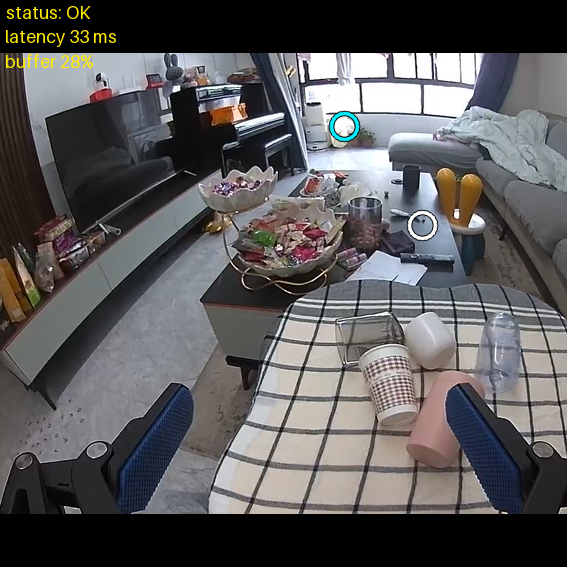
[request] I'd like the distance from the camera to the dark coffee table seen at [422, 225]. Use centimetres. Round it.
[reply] 99
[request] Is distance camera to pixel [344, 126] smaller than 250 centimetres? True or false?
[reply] False
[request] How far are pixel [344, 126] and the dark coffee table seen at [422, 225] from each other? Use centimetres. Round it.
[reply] 397
